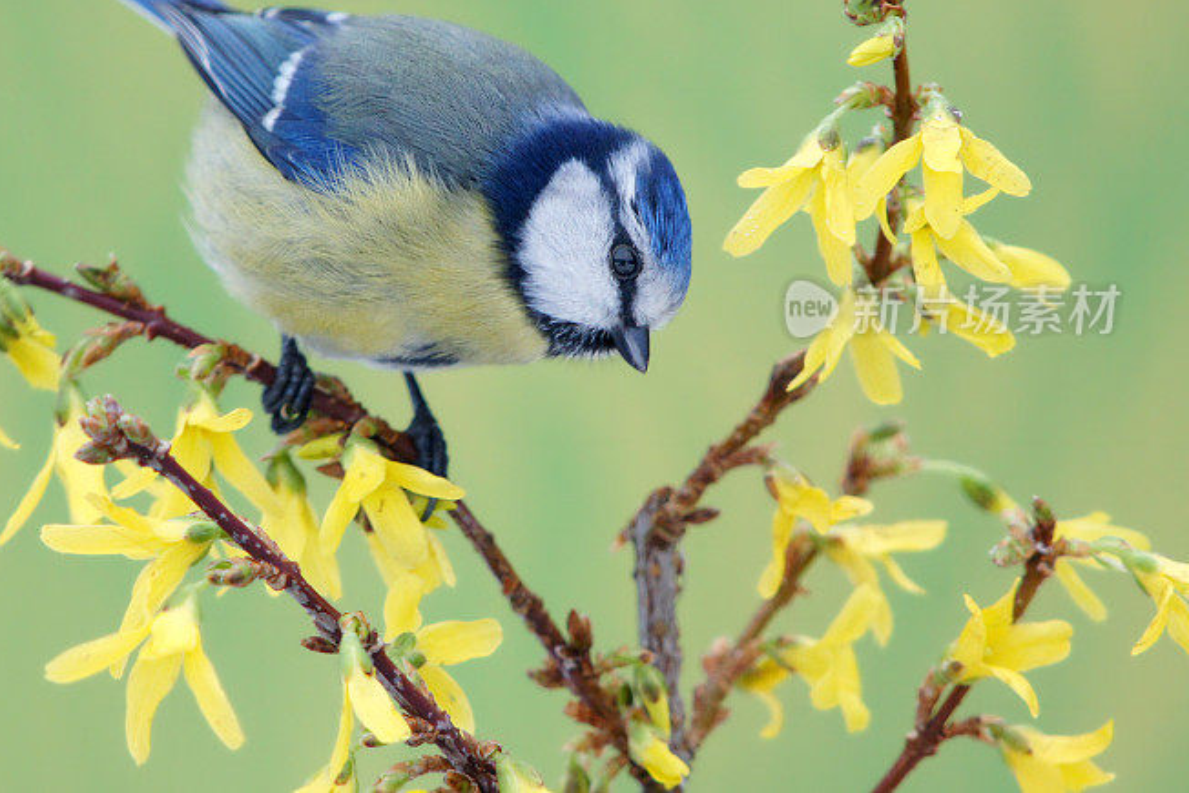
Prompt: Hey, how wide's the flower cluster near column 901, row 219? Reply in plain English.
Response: The real width of the flower cluster near column 901, row 219 is roughly 5.2 cm.

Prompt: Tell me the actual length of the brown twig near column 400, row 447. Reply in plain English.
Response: The longest measurement of the brown twig near column 400, row 447 is around 11.1 cm.

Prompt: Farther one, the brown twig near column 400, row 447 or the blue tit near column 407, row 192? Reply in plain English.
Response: Between the brown twig near column 400, row 447 and the blue tit near column 407, row 192, the more distant from the lens is the blue tit.

